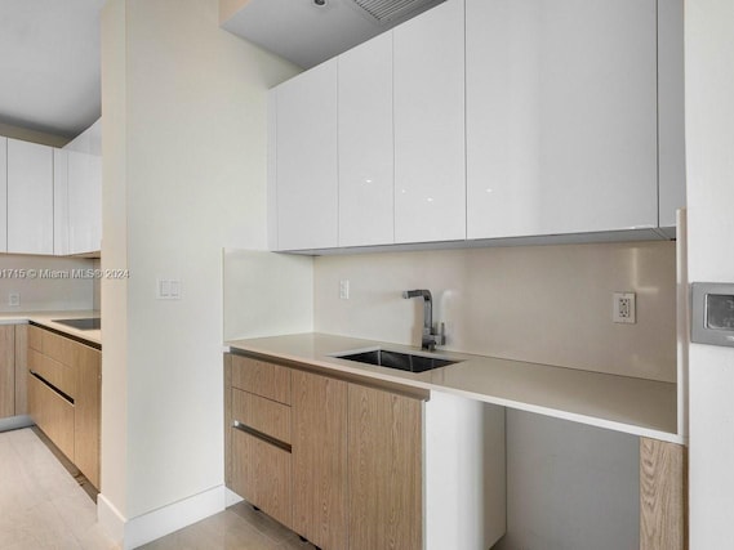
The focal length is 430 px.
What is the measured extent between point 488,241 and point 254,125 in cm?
152

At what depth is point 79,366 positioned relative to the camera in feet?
8.18

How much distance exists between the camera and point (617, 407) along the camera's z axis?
1130 millimetres

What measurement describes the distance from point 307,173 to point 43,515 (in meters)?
2.16

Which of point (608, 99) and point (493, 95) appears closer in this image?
point (608, 99)

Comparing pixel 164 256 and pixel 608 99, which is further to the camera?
pixel 164 256

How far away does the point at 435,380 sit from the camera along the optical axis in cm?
142

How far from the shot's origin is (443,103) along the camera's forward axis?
164cm

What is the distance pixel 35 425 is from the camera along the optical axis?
11.5 ft

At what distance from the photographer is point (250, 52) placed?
242cm

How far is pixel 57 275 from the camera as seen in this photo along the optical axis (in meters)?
4.10

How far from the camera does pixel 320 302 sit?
266 centimetres

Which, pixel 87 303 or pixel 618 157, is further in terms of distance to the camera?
pixel 87 303

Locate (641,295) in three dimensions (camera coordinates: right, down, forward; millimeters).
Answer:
(949, 71, 1454)

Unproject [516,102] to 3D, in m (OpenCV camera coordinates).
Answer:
(0.50, -0.58, 1.43)

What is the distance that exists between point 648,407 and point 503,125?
973mm

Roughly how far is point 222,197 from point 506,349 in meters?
1.60

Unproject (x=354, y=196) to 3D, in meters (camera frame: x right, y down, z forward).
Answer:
(-0.06, -0.36, 1.98)

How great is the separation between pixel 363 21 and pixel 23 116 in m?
3.19

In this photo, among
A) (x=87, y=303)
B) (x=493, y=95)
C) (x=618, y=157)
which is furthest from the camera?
(x=87, y=303)

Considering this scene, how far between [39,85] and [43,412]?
230 cm

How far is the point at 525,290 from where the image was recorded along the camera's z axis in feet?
5.73

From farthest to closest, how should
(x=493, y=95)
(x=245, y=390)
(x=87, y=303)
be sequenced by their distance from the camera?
(x=87, y=303)
(x=245, y=390)
(x=493, y=95)
